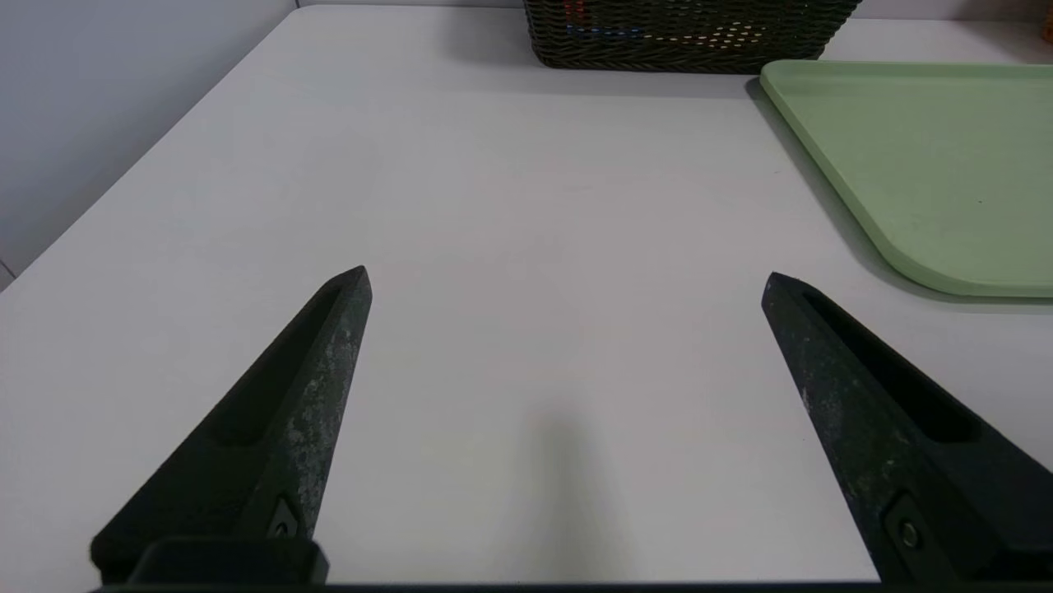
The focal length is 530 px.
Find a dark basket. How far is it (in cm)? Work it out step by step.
Position in the image: (692, 37)
Edges: (530, 37), (832, 37)
Size in the image = 832 - 530 = 302 px
True size ≈ 23.7 cm
Distance from the camera = focal length × true size / size in the image = 530 × 23.7 / 302 = 41.6 cm
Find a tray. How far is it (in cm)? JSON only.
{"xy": [930, 156], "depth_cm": 34.2}
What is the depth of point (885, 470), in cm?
8.0
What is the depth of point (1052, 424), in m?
0.202
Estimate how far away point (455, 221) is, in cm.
28.7
